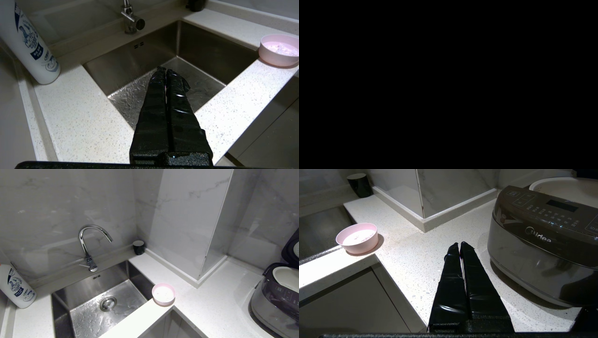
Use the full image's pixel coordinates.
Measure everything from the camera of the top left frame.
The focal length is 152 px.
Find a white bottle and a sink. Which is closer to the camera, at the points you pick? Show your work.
White bottle: pixel (28, 44), depth: about 37.5 cm
Sink: pixel (131, 56), depth: about 64.1 cm
Comparison: 37.5 < 64.1
Answer: white bottle
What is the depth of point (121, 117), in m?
0.355
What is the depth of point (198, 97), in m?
0.649
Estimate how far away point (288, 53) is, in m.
0.444
